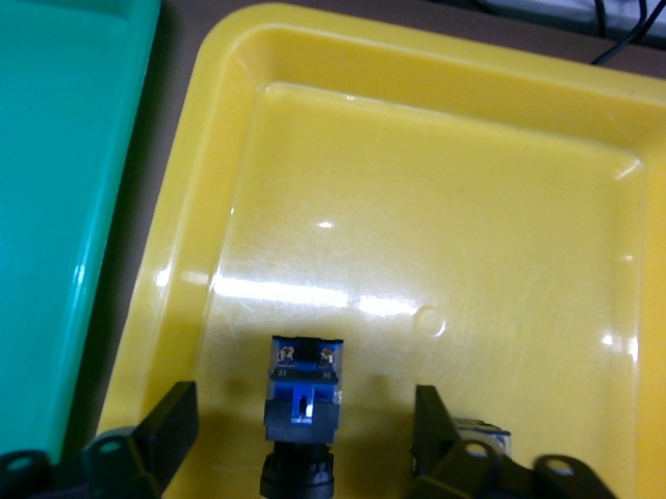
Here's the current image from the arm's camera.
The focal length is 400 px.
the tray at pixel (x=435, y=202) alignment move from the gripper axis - 6.4 centimeters right, then 7.9 centimeters up
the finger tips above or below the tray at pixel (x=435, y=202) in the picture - below
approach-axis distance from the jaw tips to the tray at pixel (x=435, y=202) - 5.6 centimeters
